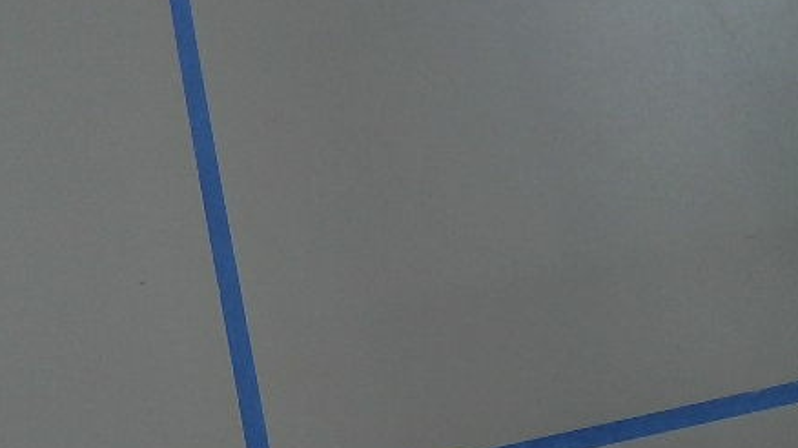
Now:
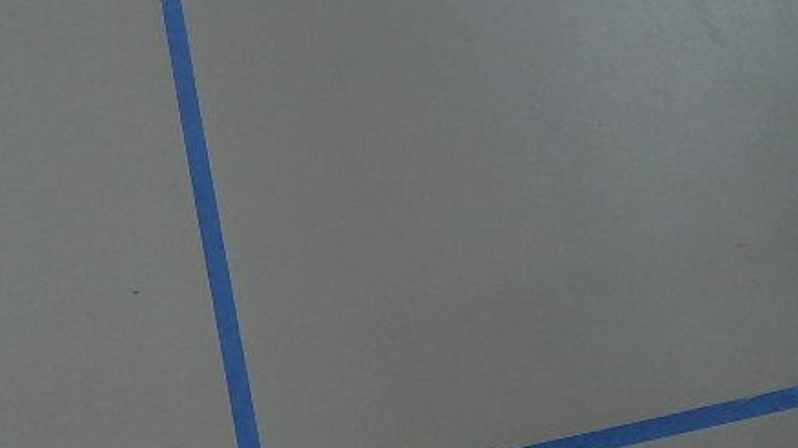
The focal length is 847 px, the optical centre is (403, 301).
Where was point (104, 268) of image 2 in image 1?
[110, 259]
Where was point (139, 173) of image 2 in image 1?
[145, 164]
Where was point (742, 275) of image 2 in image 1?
[752, 268]
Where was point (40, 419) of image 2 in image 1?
[46, 411]
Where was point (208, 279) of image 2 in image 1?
[215, 270]
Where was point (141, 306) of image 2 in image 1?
[147, 298]
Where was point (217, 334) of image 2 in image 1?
[224, 325]
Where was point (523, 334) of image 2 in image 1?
[532, 326]
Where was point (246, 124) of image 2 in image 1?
[253, 115]
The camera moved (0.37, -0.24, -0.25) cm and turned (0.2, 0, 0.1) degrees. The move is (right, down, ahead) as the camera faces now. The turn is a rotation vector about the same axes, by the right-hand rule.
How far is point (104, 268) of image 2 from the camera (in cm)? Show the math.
Same point in image 1: (110, 259)
Lens distortion: small
Corrected for the turn = (110, 259) rotated by (-0.2, 0, -0.1) degrees = (110, 262)
Shift in x = 110 - 104 = 6 px, too small to triangulate
Depth by eye ~ 40.0 cm
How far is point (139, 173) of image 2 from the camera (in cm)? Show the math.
Same point in image 1: (145, 164)
Lens distortion: small
Corrected for the turn = (145, 164) rotated by (-0.2, 0, -0.1) degrees = (145, 167)
Shift in x = 145 - 139 = 6 px, too small to triangulate
Depth by eye ~ 41.2 cm
